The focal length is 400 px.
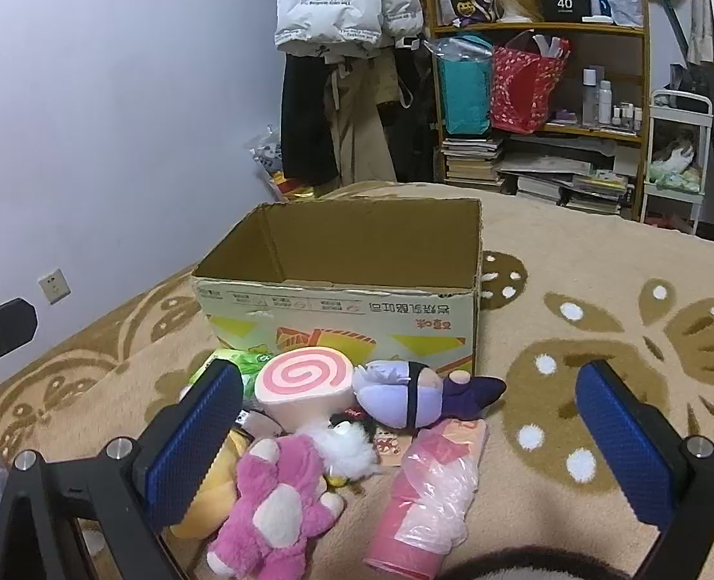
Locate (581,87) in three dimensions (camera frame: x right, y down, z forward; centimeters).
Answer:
(71.1, -64.5, 100.0)

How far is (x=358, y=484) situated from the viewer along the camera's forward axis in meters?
0.27

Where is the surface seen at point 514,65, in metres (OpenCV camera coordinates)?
(0.429, -0.624, 0.913)

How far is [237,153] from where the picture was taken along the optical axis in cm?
135.1

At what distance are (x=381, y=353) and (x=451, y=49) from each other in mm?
1091

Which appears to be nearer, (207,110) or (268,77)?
(207,110)

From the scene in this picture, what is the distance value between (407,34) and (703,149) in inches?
37.97

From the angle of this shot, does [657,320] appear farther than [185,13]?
No

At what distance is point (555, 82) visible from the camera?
910mm

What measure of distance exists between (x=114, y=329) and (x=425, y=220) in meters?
0.45

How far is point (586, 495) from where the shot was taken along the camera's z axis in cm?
21.5

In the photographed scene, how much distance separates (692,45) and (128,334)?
155.9 cm

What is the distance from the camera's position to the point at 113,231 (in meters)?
1.12

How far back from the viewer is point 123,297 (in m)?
1.20

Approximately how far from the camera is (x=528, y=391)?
0.30 m

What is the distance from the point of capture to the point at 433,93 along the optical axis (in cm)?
125.3

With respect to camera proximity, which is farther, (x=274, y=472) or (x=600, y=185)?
(x=600, y=185)

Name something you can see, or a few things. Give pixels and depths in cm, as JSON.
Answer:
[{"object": "purple doll", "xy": [404, 393], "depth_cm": 26.3}, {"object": "pink bear plush", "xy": [277, 510], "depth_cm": 21.6}, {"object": "pink swirl cushion", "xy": [301, 378], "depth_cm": 30.0}, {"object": "open cardboard box", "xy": [346, 298], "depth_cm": 28.3}]
